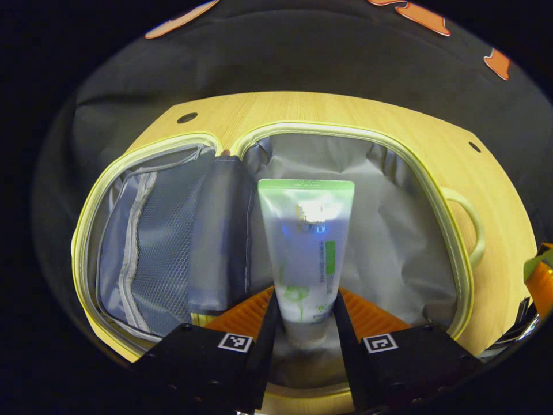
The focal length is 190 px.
Which is the more distant of the wooden table at (x=309, y=107) and the green-capped tube at (x=306, y=242)?
The wooden table

Find the distance between the spot at pixel (x=400, y=248) and the camera. In centimeters, please. No need to be exact.
~16cm

Tell me the distance from the viewpoint to the suitcase at (x=446, y=190). In centimeters, please. No need to be exact.
~16cm

Which has the lower depth value, the spot at pixel (x=281, y=108) or the spot at pixel (x=389, y=248)?
The spot at pixel (x=389, y=248)

From the camera, how far is the spot at pixel (x=163, y=173)? In centimeters, please. No need to be exact.
~21cm

